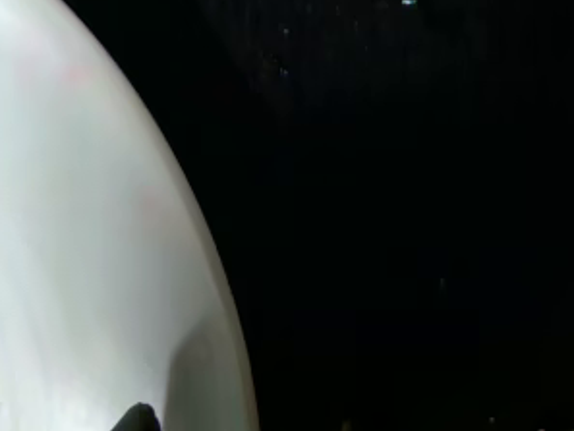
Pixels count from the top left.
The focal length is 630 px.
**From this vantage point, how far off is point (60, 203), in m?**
0.098

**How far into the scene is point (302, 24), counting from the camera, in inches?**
3.7

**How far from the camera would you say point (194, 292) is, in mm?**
94

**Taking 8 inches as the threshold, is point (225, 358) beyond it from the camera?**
Nope.

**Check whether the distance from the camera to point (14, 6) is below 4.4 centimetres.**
Nope.

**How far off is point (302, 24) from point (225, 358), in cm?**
5.1

